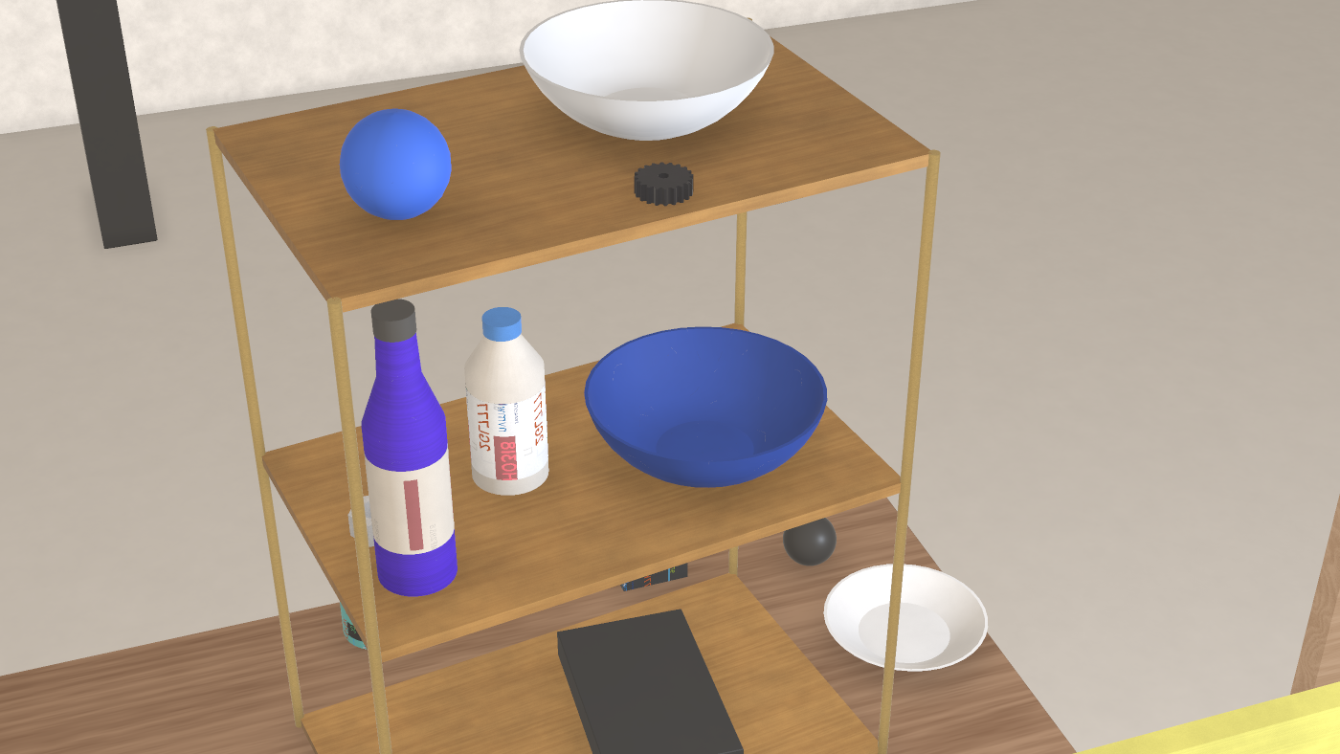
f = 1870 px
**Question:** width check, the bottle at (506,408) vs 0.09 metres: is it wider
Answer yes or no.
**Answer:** no

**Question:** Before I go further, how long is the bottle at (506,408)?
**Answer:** 0.16 metres

